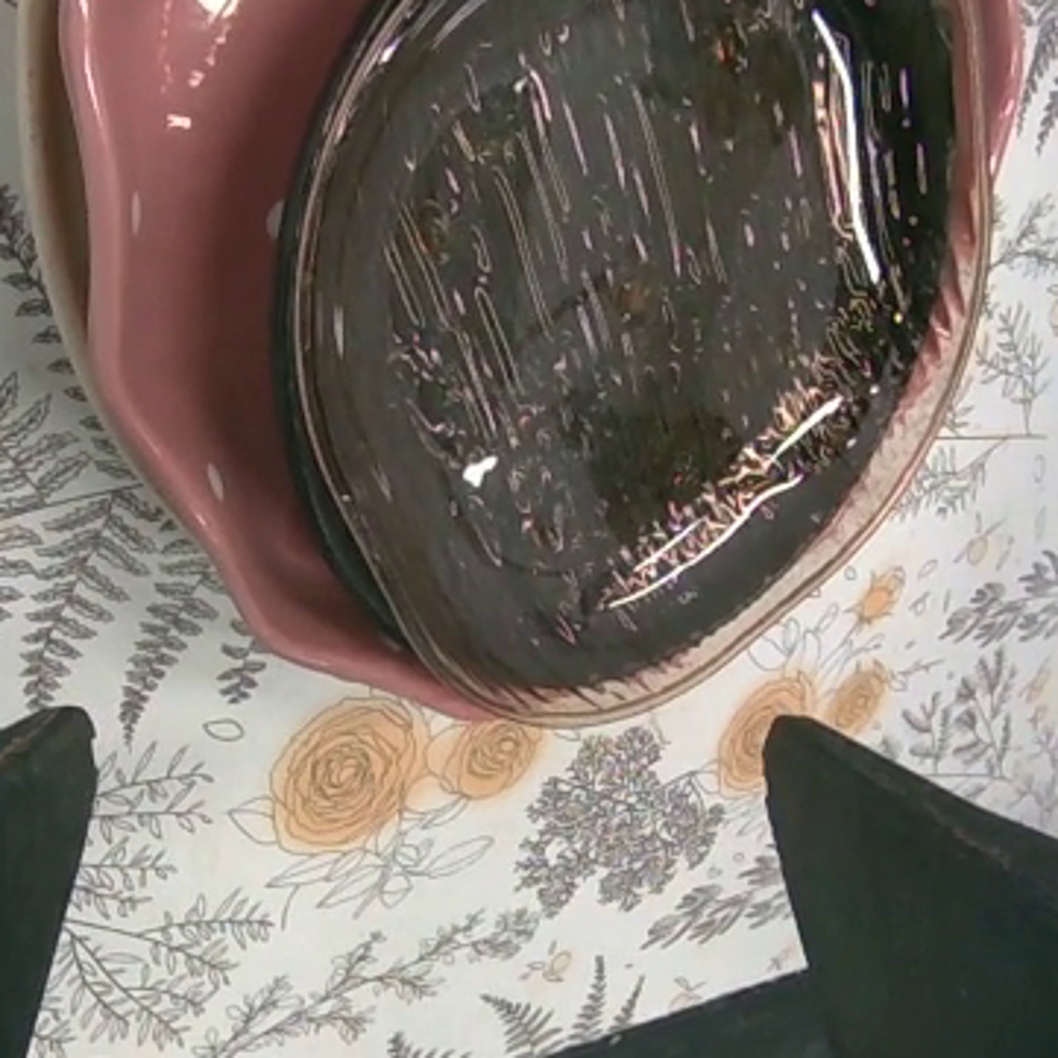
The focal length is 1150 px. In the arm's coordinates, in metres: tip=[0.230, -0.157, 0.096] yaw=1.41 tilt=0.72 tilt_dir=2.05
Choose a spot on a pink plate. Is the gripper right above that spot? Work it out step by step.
Pink plate: pixel (215, 1)
Spot straight below the gripper: (259, 602)
Offset right in the picture ≈ 0.003 m
Offset up in the picture ≈ 0.086 m
Picture right, in the arm's axes = (cos(yaw), sin(yaw)) = (cos(1.41), sin(1.41)) = (0.160, 0.987)
Picture up, in the arm's axes = (-sin(yaw), cos(yaw)) = (-0.987, 0.160)
Move = offset right · picture right + offset up · picture up = 0.003 · (0.160, 0.987) + 0.086 · (-0.987, 0.160) = (-0.084, 0.017) m
New position = tip + move = (0.230, -0.157) + (-0.084, 0.017) = (0.146, -0.140) m
Length of the move = √((-0.084)² + 0.017²) = 0.086 m
Lined up (within 0.02 m)? 0.086 ≥ 0.02, so no
